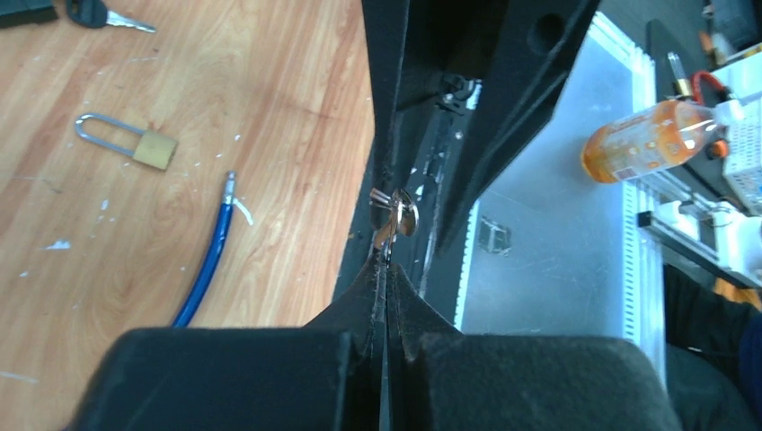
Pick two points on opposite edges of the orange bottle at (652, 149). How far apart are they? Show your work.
Actual span ~ 9.3 cm
Edge pixels: (637, 113), (661, 170)
Span in pixels = sqrt((661 - 637)**2 + (170 - 113)**2) = 62 px
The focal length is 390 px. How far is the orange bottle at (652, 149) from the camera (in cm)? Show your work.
Depth = focal length * actual span / span in pixels = 390 * 9.3 / 62 = 58.5 cm
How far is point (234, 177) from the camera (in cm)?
36.8
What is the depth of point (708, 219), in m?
0.843
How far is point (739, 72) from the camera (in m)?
2.953
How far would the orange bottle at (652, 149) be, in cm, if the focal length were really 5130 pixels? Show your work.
Depth = focal length * actual span / span in pixels = 5130 * 9.3 / 62 = 769.5 cm
